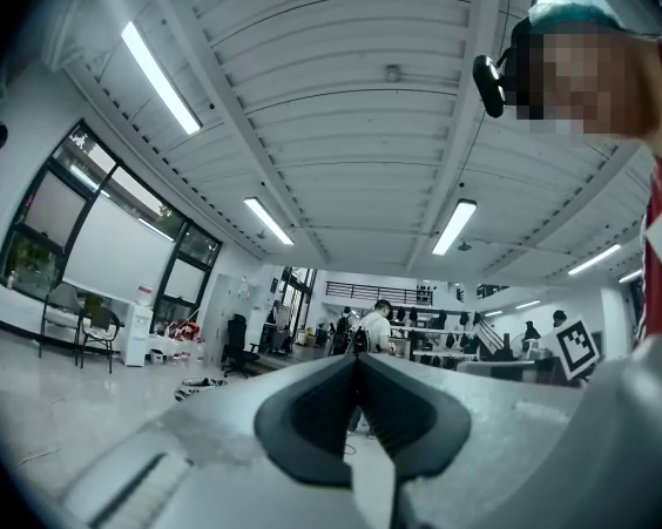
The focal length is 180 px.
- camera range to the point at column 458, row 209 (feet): 4.7
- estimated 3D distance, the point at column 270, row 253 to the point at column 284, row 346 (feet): 8.9
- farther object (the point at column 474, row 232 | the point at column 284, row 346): point at column 284, row 346
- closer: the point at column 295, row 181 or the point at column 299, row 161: point at column 299, row 161
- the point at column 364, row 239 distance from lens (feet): 10.1
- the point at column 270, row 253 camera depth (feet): 15.4
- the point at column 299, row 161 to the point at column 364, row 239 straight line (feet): 5.8
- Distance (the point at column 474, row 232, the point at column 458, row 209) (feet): 3.7
